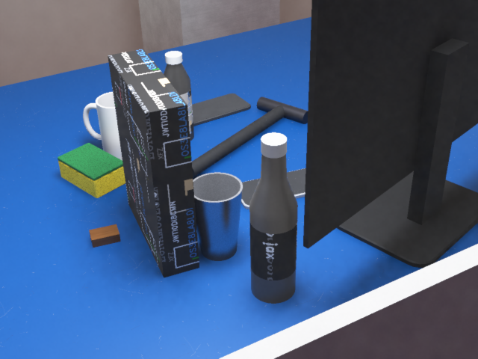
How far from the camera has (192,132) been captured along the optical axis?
1237 millimetres

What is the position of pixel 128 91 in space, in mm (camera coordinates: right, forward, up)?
(-141, 843, 112)

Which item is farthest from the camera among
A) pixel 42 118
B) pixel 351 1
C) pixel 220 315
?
pixel 42 118

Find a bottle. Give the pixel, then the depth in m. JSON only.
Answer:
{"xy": [273, 226], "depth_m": 0.801}

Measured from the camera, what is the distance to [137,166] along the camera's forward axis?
0.91 m

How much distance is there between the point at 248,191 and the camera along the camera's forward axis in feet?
3.53

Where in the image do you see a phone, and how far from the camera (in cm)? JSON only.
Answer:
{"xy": [218, 108], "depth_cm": 133.0}

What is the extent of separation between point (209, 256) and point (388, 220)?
27.8 centimetres

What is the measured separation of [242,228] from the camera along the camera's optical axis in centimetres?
100.8

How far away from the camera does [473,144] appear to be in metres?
1.20

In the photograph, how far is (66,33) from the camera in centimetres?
353.1

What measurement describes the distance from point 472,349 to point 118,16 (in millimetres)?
3264

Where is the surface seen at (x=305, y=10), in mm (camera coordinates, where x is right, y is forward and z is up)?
(408, 4030, 1027)

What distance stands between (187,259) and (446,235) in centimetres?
38.0

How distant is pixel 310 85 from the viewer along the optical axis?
701mm

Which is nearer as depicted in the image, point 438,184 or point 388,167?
point 388,167

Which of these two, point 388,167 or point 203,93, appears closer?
point 388,167

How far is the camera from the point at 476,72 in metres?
0.99

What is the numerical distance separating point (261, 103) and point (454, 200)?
1.458ft
